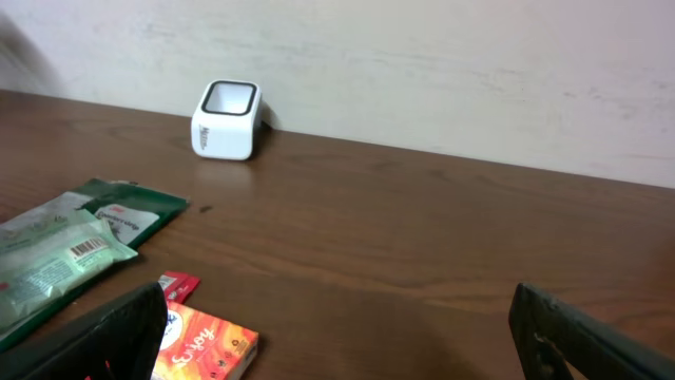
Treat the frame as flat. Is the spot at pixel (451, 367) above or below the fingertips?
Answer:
Below
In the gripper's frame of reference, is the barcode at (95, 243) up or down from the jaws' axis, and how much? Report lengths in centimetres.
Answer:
Down: 9.4 cm
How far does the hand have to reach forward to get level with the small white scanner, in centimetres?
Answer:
Roughly 40.7 cm
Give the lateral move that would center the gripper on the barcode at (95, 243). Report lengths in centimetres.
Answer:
Left: 20.8 cm
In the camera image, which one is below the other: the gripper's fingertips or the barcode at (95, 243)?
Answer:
The gripper's fingertips
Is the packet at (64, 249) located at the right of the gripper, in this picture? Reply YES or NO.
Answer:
NO
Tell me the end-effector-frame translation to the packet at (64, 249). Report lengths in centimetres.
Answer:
Left: 22.4 cm, then down: 9.1 cm, then forward: 16.0 cm
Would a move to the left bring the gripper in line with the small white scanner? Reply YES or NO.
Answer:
YES
